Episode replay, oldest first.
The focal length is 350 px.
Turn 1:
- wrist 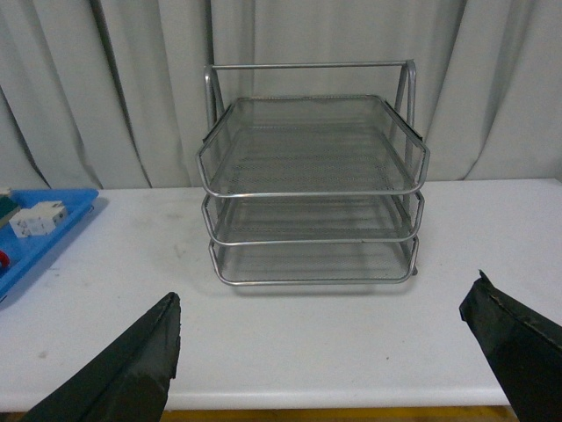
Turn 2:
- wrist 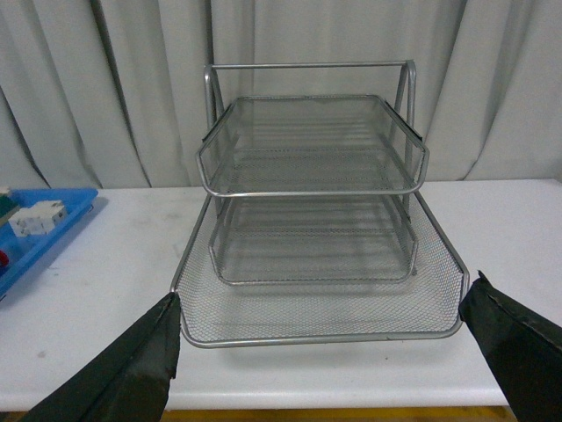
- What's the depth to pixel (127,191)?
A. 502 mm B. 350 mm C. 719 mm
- C. 719 mm
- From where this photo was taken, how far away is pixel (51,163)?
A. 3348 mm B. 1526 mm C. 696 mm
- C. 696 mm
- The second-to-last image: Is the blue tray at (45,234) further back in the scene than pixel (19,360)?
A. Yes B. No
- A. Yes
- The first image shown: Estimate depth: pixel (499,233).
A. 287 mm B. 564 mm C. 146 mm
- B. 564 mm
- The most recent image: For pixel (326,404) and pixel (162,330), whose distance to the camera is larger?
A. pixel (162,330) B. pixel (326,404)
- B. pixel (326,404)
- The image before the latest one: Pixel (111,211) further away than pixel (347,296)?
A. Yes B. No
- A. Yes
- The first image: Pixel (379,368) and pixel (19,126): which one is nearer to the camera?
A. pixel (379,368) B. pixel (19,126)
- A. pixel (379,368)
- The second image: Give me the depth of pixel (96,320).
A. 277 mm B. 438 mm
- B. 438 mm
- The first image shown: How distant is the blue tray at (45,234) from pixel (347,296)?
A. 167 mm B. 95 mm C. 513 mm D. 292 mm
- C. 513 mm
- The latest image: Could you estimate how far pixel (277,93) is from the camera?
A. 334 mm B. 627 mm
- B. 627 mm
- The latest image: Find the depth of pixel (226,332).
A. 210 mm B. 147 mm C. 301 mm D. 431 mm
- C. 301 mm
